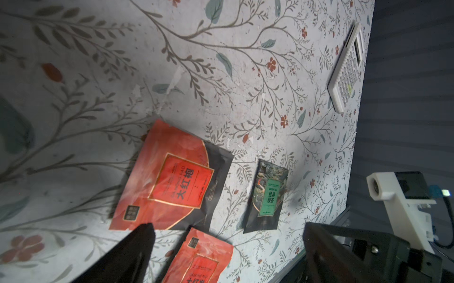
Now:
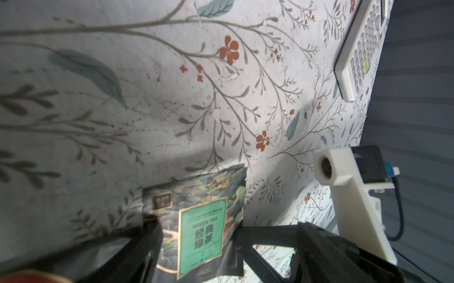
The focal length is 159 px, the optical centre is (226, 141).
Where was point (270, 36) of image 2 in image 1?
[290, 61]
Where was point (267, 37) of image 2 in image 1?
[288, 61]
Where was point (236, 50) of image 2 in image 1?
[274, 65]
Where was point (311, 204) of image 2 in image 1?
[315, 191]
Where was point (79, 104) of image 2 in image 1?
[219, 74]
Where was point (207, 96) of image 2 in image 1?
[260, 84]
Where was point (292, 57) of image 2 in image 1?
[301, 74]
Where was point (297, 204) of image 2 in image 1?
[305, 184]
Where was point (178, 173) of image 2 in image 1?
[244, 122]
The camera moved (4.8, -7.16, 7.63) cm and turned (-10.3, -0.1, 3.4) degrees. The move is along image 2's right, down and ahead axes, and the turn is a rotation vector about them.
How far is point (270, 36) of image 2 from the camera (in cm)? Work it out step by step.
Same point in image 1: (290, 61)
Lens distortion: small, but non-square pixels can throw off triangulation
Depth ~ 12.0 cm
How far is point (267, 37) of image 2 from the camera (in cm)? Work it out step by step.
Same point in image 1: (288, 61)
Lens distortion: small, but non-square pixels can throw off triangulation
Depth ~ 11.8 cm
